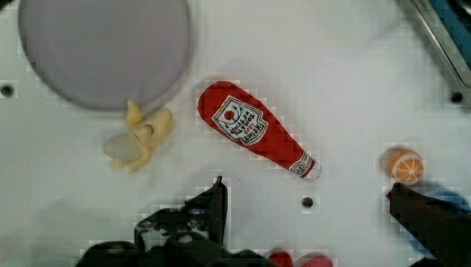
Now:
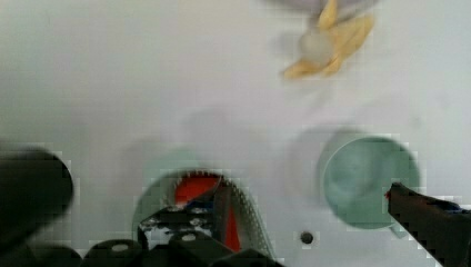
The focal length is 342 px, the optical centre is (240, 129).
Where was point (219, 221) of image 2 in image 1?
on the gripper
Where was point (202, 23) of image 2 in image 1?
out of view
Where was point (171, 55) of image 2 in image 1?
out of view
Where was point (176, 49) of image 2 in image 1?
out of view
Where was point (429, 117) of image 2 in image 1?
out of view
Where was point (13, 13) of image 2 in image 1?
out of view
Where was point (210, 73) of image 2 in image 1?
out of view
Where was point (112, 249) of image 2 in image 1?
on the gripper
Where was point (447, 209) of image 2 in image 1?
on the gripper
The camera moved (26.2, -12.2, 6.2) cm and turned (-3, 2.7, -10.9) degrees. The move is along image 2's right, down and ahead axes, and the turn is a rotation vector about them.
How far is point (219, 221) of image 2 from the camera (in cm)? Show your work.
In image 1: it moves with the camera, so can't triangulate
Depth ≈ 11.7 cm
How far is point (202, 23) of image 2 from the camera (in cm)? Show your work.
In image 1: out of view, so can't triangulate
Depth ≈ 47.3 cm
